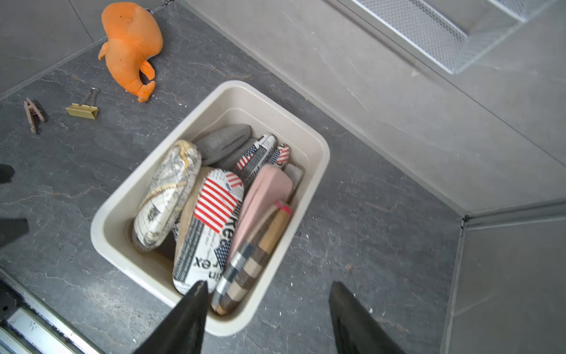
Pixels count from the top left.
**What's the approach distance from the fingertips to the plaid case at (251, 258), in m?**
0.123 m

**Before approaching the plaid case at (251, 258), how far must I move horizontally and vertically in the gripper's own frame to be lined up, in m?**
0.029 m left, then 0.114 m down

